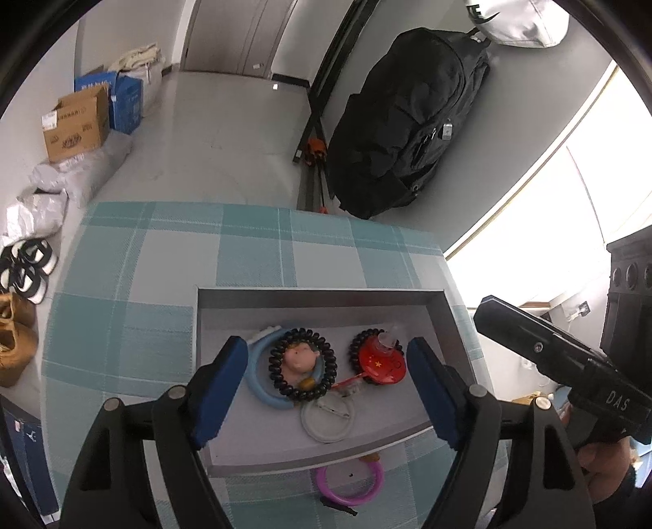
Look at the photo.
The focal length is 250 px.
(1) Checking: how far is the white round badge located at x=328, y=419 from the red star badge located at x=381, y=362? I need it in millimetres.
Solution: About 62mm
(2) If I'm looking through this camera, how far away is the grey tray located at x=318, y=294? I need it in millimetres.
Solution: About 153mm
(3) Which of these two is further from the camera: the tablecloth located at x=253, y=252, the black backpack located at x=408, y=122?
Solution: The black backpack
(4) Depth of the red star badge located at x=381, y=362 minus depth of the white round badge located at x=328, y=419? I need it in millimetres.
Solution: About 28mm
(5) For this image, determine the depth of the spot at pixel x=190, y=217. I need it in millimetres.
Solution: About 214mm
